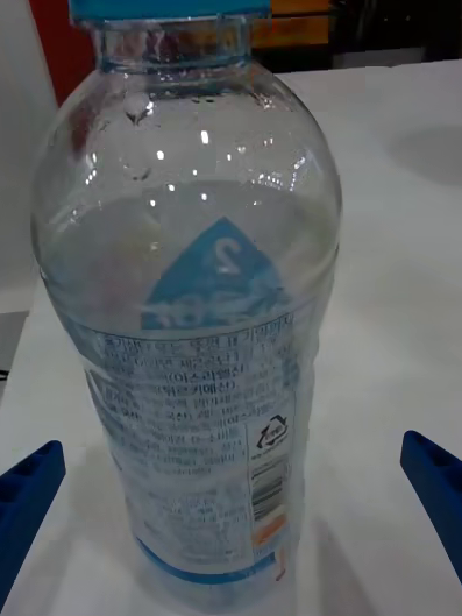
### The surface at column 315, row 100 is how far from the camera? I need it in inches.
Around 29.9 inches.

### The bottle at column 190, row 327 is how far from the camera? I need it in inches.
Around 3.2 inches.

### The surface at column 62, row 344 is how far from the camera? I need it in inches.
Around 11.6 inches.

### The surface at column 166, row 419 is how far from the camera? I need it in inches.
Around 3.8 inches.

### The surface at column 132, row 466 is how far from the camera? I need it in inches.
Around 4.6 inches.

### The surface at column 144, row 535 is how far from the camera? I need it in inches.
Around 5.5 inches.

